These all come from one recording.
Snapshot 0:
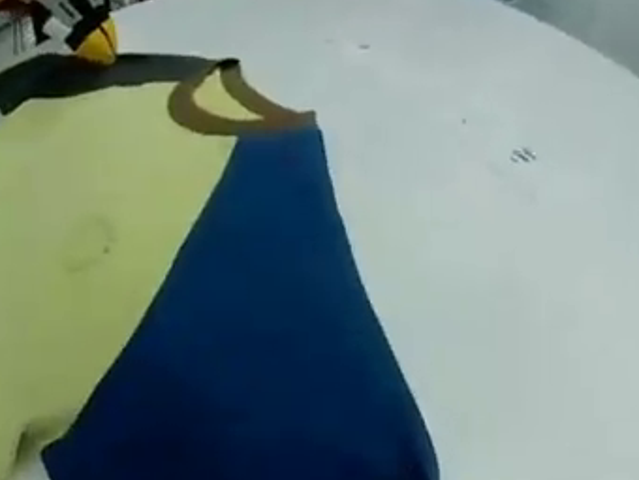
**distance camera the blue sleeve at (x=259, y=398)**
That's 12.3 cm.

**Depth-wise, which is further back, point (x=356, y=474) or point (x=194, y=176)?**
Point (x=194, y=176) lies farther out.

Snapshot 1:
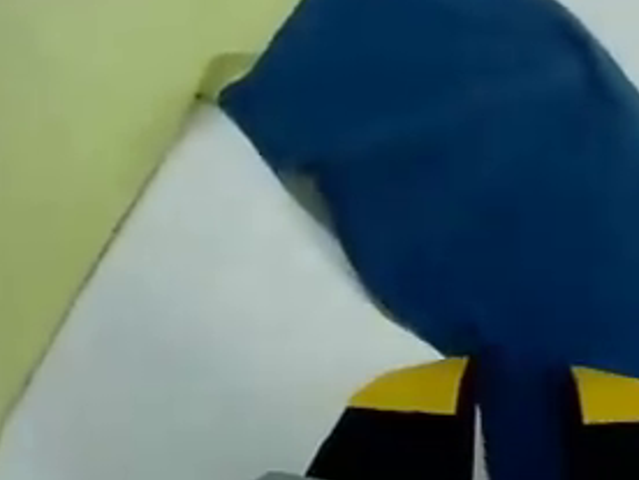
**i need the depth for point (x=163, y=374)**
About 14.8 cm.

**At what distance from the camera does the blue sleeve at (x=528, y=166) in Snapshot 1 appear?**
Roughly 14.3 cm from the viewpoint.

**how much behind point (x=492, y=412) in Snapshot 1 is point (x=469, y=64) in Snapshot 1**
5.3 cm farther.

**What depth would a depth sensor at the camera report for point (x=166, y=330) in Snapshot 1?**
It's roughly 15.4 cm from the lens.

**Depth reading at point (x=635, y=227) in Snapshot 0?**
20.7 cm or so.

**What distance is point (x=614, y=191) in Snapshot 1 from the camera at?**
I'd say 13.0 cm.

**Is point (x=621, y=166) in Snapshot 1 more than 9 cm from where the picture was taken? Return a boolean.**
True

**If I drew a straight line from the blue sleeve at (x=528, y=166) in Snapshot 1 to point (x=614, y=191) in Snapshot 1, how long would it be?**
approx 2.9 cm

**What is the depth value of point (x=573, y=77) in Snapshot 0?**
The camera is 41.0 cm from point (x=573, y=77) in Snapshot 0.

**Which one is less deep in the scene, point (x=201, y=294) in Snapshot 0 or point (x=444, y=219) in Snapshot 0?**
point (x=201, y=294) in Snapshot 0

